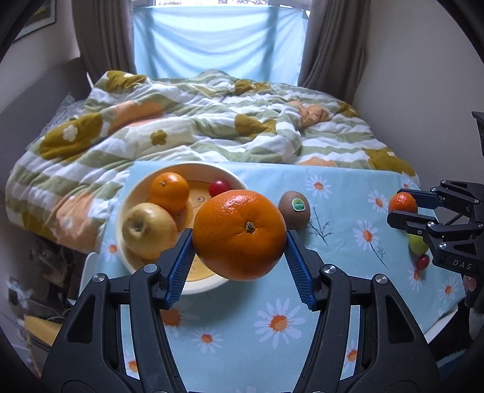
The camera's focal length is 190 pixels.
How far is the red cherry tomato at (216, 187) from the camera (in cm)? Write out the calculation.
Physical size ≈ 3.0 cm
Opposite edges: (208, 191), (227, 183)
Apparent size = √((227 - 208)² + (191 - 183)²) = 21 px
Distance = focal length × physical size / apparent size = 190 × 3.0 / 21 = 27.1 cm
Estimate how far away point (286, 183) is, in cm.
32.6
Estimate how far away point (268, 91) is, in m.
0.96
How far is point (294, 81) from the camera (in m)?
1.35
